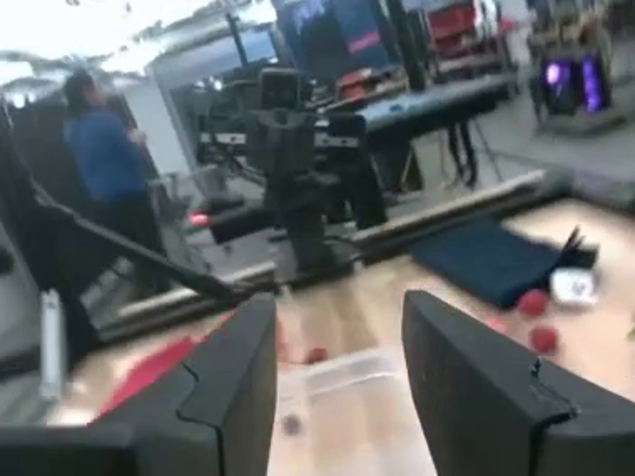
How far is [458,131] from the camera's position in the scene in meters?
1.55

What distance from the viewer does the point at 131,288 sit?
803 millimetres

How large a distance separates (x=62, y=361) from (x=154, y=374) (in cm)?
19.9

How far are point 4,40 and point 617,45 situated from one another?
14.862 ft

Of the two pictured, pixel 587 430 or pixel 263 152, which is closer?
pixel 587 430

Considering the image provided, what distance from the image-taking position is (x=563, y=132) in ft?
15.04

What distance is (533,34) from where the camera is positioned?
455.4 cm

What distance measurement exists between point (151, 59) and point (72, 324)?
3606mm

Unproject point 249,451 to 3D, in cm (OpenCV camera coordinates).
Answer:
(-0.9, 2.8, 7.2)

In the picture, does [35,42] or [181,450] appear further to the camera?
[35,42]

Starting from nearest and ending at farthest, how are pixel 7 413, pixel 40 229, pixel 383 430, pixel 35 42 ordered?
pixel 383 430 < pixel 7 413 < pixel 40 229 < pixel 35 42

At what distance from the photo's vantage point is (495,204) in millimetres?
800

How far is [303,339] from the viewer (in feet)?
2.02

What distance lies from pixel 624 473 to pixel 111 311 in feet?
2.80

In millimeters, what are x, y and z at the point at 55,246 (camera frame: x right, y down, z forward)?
(-370, 12, 747)

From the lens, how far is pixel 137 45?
12.738ft

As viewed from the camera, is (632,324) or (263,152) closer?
(632,324)

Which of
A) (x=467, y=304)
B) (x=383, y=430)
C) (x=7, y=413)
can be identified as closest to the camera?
(x=383, y=430)

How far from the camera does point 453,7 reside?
14.772 ft

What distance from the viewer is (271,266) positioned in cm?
85.0

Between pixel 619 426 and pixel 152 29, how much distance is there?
432.7cm

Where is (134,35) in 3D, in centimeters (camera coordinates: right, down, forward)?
(-134.7, -148.7, 386.1)

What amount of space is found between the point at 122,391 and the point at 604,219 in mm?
602
